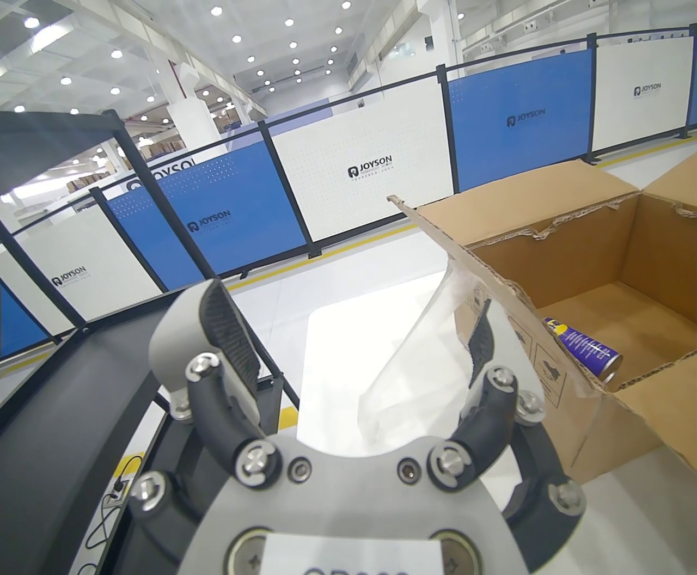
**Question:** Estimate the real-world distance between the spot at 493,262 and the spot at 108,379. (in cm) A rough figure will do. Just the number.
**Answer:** 62

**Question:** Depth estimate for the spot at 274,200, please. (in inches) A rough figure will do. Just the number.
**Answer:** 89

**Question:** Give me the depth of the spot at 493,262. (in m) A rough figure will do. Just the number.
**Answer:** 0.36

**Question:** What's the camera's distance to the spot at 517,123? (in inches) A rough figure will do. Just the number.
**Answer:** 89

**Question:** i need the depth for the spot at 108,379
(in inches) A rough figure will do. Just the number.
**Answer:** 16

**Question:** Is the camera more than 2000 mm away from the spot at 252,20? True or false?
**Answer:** true

